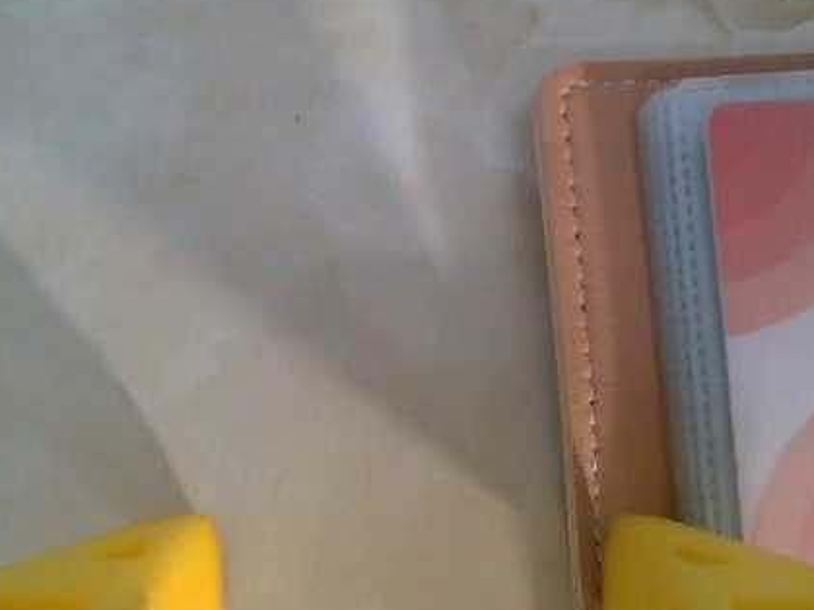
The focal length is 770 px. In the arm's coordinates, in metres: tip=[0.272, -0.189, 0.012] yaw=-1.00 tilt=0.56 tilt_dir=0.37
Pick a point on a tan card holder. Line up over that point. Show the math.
Tan card holder: at (618, 474)
Where the gripper would land: (409, 546)
Error right in the image ≈ 0.026 m
Error up in the image ≈ 0.009 m
Image right, in the arm's axes = (cos(yaw), sin(yaw)) = (cos(-1.00), sin(-1.00)) = (0.540, -0.841)
Image up, in the arm's axes = (-sin(yaw), cos(yaw)) = (0.841, 0.540)
Move = error right × image right + error up × image up = 0.026 × (0.540, -0.841) + 0.009 × (0.841, 0.540) = (0.022, -0.017) m
New position = tip + move = (0.272, -0.189) + (0.022, -0.017) = (0.294, -0.206) m
Length of the move = √(0.022² + (-0.017)²) = 0.028 m
Lined up to begin with (within 0.02 m)? 0.028 ≥ 0.02, so no
